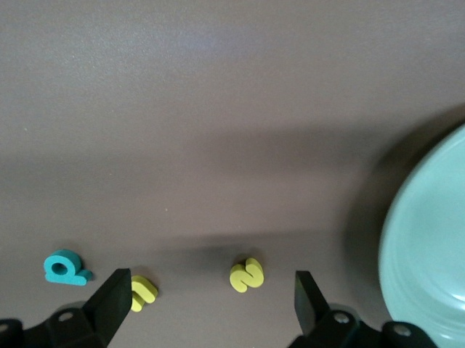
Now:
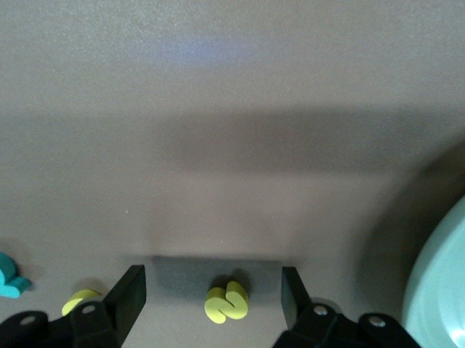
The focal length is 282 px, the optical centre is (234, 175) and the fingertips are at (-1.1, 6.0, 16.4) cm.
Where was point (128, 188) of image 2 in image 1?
[167, 192]
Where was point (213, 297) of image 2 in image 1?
[236, 271]
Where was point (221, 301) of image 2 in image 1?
[242, 273]
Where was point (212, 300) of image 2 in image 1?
[235, 273]
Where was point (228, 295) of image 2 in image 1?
[247, 267]
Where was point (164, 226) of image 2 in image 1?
[195, 218]
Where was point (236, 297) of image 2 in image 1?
[254, 269]
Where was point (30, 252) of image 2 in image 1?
[92, 249]
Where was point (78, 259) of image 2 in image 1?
[130, 251]
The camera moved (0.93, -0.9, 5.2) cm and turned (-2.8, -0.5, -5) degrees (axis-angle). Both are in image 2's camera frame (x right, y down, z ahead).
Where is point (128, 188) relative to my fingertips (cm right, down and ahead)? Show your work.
Same point in image 1: (167, 192)
Lens distortion: small
With the camera's turn undone = (167, 192) rotated by (2.8, 0.5, 5) degrees = (169, 172)
Shift in x = 169 - 128 = 41 px
Pixels from centre = 169 - 234 = -65 px
Depth = (focal length · move right - pixels from centre · move ahead) / shift = (282 · 0.93 - (-65) · 5.2) / 41 = (262.26 - (-338)) / 41 = 600.26 / 41 = 14.6 cm
Right of the camera = (x - centre x) · depth / focal length = (128 - 234) · 14.6 / 282 = -5.5 cm
Down from the camera = (y - centre y) · depth / focal length = (188 - 175) · 14.6 / 282 = 0.7 cm
From the fingertips = (right, down, depth) - fingertips = (-5.5, 0.7, 14.6) - (-1.1, 6.0, 16.4) = (-4.4, -5.3, -1.8) cm
Between the fingers? no
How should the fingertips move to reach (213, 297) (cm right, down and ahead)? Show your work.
Same point in image 1: (236, 271)
Lens distortion: small
With the camera's turn undone = (236, 271) rotated by (2.8, 0.5, 5) degrees = (231, 256)
Shift in y = 256 - 297 = -41 px
Pixels from centre = 256 - 175 = 81 px
Depth = (focal length · move down - pixels from centre · move ahead) / shift = (282 · (-0.9) - 81 · 5.2) / (-41) = (-253.8 - 421.2) / (-41) = -675 / (-41) = 16.5 cm
Right of the camera = (x - centre x) · depth / focal length = (213 - 234) · 16.5 / 282 = -1.2 cm
Down from the camera = (y - centre y) · depth / focal length = (297 - 175) · 16.5 / 282 = 7.1 cm
From the fingertips = (right, down, depth) - fingertips = (-1.2, 7.1, 16.5) - (-1.1, 6.0, 16.4) = (-0.1, 1.1, 0.1) cm
Between the fingers? maybe
